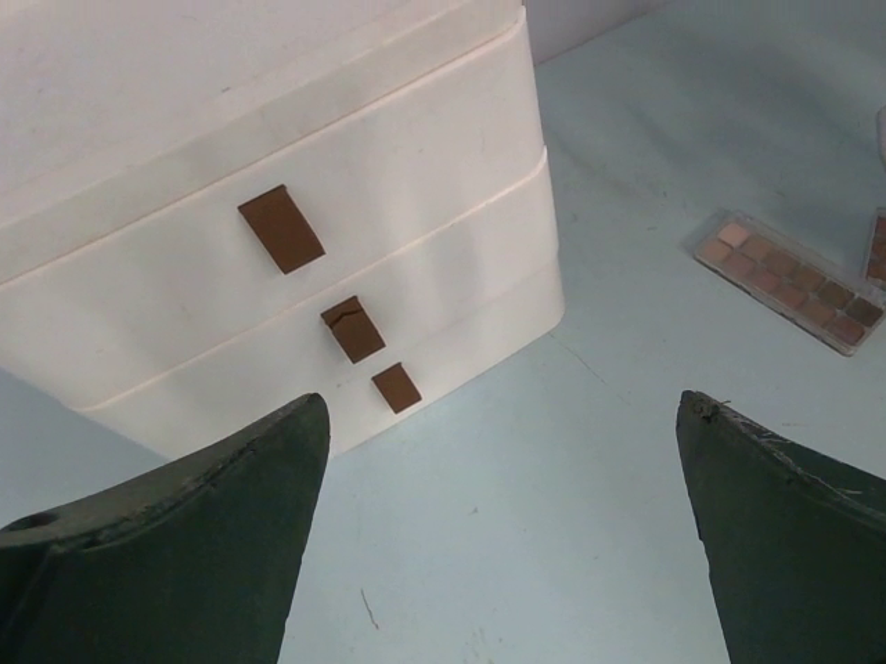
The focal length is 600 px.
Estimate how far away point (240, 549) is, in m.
0.099
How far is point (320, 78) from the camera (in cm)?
21.7
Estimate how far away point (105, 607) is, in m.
0.067
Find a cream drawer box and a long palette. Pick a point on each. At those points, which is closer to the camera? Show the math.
Cream drawer box: at (195, 166), depth ≈ 21.6 cm
Long palette: at (791, 281), depth ≈ 41.9 cm
Comparison: 21.6 < 41.9
Answer: cream drawer box
